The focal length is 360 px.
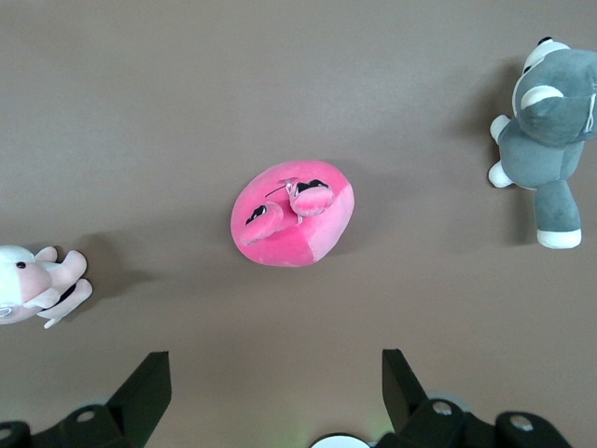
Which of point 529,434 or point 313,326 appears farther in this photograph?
point 313,326

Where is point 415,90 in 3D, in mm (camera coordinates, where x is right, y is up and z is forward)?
(178, 210, 558)

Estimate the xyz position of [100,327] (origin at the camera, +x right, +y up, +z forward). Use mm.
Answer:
(-375, -190, 670)

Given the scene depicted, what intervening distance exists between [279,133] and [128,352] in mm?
496

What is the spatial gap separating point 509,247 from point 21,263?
759 millimetres

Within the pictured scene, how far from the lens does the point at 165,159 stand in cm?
59.9

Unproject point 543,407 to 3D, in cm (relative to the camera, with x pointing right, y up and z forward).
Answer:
(44.9, -33.6, 66.1)

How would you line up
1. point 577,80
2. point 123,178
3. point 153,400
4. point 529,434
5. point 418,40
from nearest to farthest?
point 529,434, point 153,400, point 577,80, point 418,40, point 123,178

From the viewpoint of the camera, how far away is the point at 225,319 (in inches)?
25.79

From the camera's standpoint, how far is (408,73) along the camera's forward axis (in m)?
0.553

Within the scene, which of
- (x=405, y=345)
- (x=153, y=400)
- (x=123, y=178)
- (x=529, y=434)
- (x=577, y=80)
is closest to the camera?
(x=529, y=434)

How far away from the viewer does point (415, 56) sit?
54.7 cm

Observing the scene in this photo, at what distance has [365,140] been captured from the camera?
22.75 inches

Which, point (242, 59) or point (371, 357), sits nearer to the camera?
point (242, 59)

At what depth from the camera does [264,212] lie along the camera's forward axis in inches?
16.93

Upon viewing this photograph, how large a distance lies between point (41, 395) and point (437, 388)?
0.766m

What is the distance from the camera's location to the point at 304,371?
67.0cm

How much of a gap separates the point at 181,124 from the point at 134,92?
8.9 centimetres

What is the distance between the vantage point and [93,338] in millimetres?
676

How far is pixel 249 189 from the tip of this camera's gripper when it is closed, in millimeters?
389

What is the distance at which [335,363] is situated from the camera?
0.663m

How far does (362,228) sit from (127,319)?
0.461 meters

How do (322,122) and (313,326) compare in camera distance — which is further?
(313,326)

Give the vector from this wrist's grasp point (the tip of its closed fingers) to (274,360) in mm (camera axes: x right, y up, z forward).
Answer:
(-38, -191, 505)

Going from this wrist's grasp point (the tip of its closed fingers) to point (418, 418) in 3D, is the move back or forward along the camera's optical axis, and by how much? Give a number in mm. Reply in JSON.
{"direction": "back", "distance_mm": 61}

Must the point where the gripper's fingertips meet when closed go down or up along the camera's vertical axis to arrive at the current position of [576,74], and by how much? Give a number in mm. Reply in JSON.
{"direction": "up", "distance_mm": 233}

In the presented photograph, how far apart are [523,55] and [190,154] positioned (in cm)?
54.0
